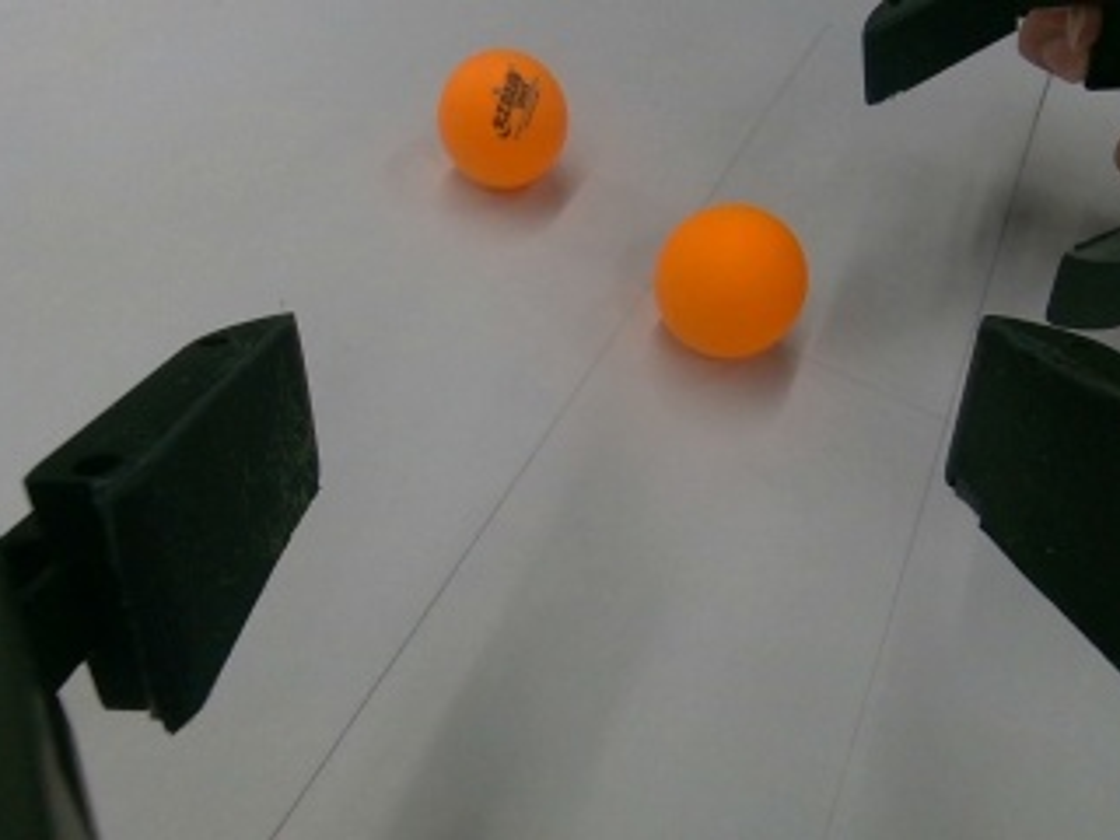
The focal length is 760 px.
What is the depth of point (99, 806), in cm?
13.7
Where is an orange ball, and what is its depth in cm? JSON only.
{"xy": [505, 110], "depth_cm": 21.7}
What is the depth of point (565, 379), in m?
0.206
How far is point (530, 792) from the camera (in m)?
0.146
